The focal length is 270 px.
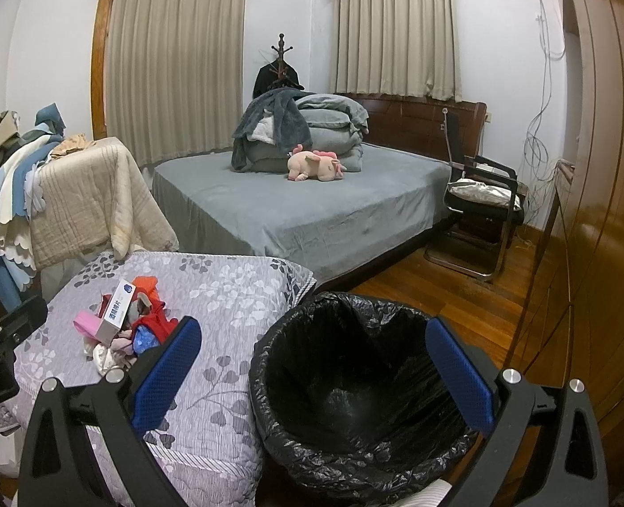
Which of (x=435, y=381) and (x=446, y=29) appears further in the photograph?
(x=446, y=29)

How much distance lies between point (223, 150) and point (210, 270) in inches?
99.11

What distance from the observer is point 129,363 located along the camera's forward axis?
0.34 m

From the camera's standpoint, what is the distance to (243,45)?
7.499 ft

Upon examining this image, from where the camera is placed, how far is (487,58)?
1494 millimetres

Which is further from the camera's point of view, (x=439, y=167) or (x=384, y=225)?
(x=439, y=167)

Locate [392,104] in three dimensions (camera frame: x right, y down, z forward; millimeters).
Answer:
(791, -1462, 2320)

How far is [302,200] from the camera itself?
1.11m

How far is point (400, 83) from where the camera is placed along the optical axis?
214.5 centimetres

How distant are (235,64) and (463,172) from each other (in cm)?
247.3

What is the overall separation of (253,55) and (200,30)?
72.1 cm

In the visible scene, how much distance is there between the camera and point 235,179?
1453 millimetres

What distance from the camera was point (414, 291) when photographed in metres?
1.33

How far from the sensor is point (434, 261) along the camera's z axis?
1.56 metres

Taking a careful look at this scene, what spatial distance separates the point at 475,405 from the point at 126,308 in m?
0.45

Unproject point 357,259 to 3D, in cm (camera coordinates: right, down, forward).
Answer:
(20.8, 2.8, 122.8)

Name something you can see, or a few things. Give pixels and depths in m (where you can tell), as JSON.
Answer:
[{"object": "black liner", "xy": [357, 388], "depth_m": 0.483}, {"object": "wooden wardrobe", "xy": [615, 175]}]

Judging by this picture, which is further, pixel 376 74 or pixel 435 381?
pixel 376 74
